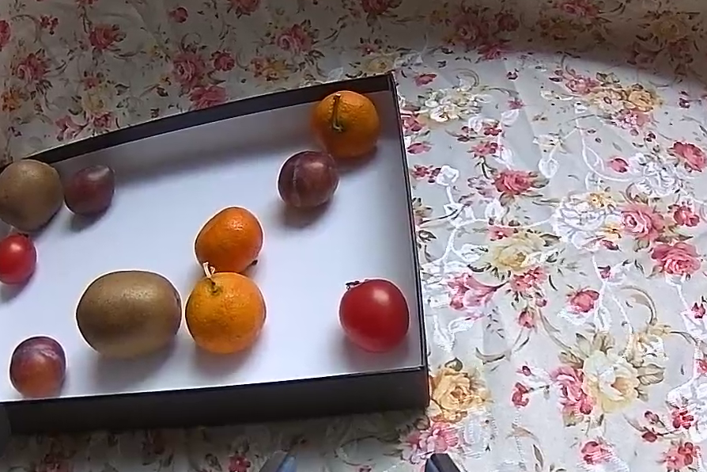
1. Suppose the robot's fingers can barely span the reddish-green fruit located at (x=308, y=176). Would they span the box located at (x=190, y=165)?
no
2. Scanned at equal distance, which of the reddish-green fruit located at (x=308, y=176) or the box located at (x=190, y=165) would fill fewer pixels of a time-of-flight sensor's image?
the reddish-green fruit
3. Dragging the box located at (x=190, y=165) to the left in the image: toward the centre or away from the centre?
away from the centre
4. With the camera turning leftward, would whatever is at the centre of the current view leave the shot later or earlier than the floral cloth located at (x=691, y=79)?
later
